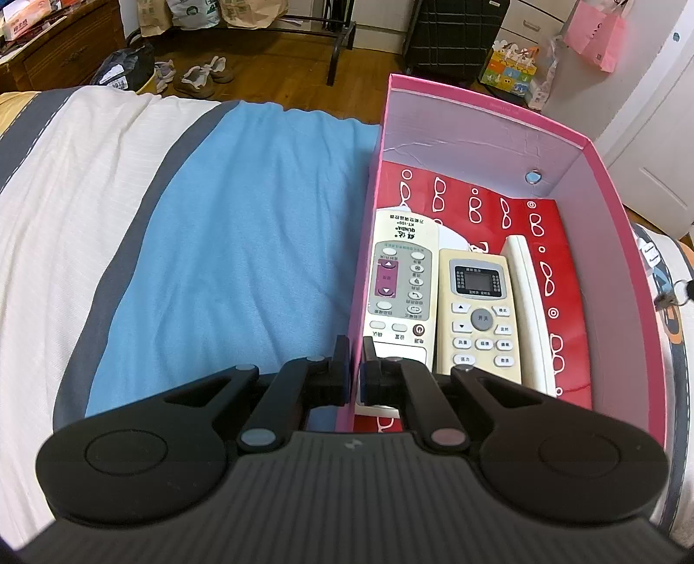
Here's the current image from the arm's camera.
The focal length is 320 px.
Question: Which lies at a shorter distance from the camera: the small screen seen at column 479, row 280 or the spot at column 412, row 47? (Use n/a if it's out of view.)
Answer: the small screen seen at column 479, row 280

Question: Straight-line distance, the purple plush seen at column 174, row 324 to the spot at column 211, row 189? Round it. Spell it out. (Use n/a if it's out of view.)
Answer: n/a

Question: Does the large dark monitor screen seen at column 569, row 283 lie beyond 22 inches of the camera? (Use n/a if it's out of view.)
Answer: n/a

Question: What's the depth to the pink box seen at column 489, row 108? Round it. Spell it out. (Use n/a if it's out of view.)
Answer: nine inches

